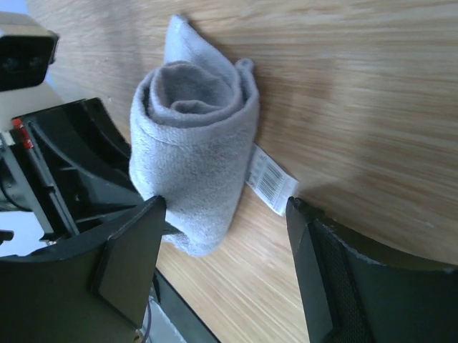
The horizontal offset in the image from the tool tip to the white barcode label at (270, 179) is 2.6 centimetres to the right.
